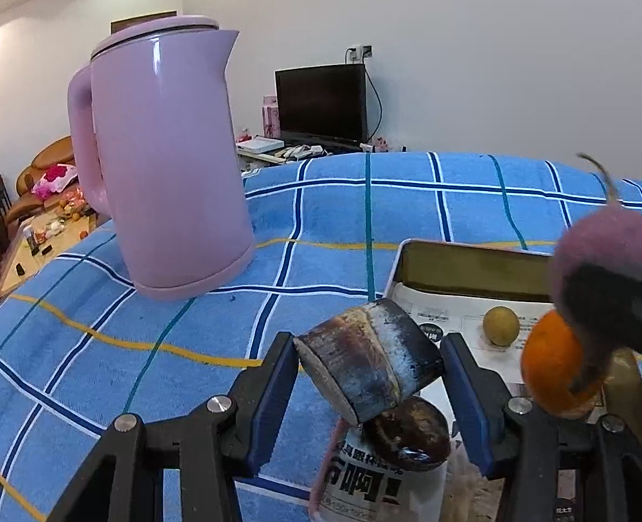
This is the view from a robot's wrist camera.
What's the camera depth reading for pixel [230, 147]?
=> Approximately 28 cm
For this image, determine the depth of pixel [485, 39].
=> Approximately 108 cm
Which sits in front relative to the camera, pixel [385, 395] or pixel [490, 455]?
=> Pixel [490, 455]
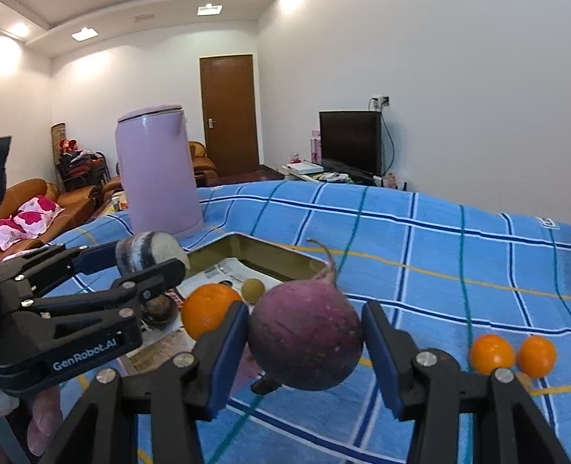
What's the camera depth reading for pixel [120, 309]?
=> Approximately 11 cm
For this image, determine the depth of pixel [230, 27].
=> Approximately 358 cm
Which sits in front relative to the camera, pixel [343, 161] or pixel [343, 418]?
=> Pixel [343, 418]
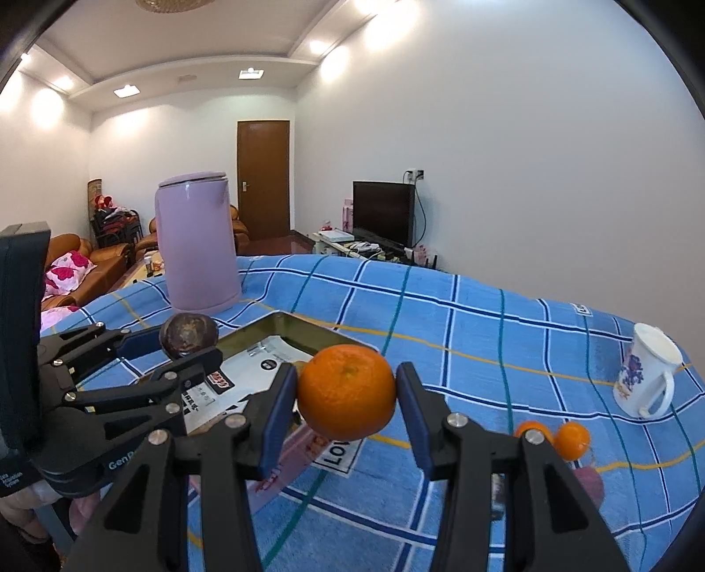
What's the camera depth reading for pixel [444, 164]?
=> Approximately 150 cm
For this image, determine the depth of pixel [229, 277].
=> Approximately 43 cm
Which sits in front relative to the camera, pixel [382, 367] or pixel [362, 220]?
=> Pixel [382, 367]
